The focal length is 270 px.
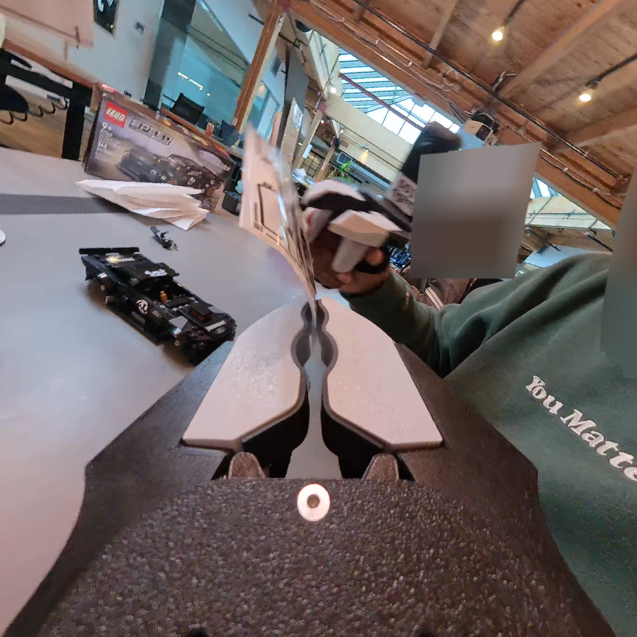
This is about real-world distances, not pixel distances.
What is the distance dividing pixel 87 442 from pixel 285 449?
0.17 metres

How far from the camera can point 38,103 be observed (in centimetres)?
334.2

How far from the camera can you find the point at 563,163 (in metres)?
4.16

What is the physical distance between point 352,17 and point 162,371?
5.87 m

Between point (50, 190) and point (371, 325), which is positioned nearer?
point (371, 325)

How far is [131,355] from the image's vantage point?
0.23 metres

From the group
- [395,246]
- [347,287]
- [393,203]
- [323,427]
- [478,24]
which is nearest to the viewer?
[323,427]

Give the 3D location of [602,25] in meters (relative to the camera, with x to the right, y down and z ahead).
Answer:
(2.527, -2.607, 2.377)

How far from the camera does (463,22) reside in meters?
3.29

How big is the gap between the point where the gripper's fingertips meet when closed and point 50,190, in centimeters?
48.9

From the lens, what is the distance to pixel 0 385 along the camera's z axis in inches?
6.50

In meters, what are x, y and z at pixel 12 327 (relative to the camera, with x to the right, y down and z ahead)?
(-0.227, 0.007, 0.198)

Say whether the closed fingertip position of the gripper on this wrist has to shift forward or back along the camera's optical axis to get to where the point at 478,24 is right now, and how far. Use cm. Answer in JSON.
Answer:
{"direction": "forward", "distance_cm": 307.3}

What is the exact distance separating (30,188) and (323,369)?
470 mm

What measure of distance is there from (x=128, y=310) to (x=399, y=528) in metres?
0.30

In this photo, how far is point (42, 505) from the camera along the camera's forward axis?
0.437ft

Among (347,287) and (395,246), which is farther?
(347,287)

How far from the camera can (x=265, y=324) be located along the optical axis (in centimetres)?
10.3

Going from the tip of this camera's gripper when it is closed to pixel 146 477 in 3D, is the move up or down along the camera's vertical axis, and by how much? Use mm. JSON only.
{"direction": "down", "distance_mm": 42}

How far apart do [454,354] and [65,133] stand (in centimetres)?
261.2

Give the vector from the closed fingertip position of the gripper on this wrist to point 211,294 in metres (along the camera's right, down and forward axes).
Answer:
(-0.150, -0.025, 0.234)

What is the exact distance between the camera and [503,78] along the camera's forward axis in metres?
3.69

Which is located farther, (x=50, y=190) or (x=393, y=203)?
(x=50, y=190)

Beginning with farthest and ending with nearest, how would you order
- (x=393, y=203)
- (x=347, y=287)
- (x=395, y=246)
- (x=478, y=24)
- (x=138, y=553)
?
(x=478, y=24)
(x=347, y=287)
(x=393, y=203)
(x=395, y=246)
(x=138, y=553)

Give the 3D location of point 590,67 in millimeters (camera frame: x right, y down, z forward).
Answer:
(3032, -2799, 2980)

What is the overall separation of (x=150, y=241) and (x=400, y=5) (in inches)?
208.04

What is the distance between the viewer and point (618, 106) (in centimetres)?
319.5
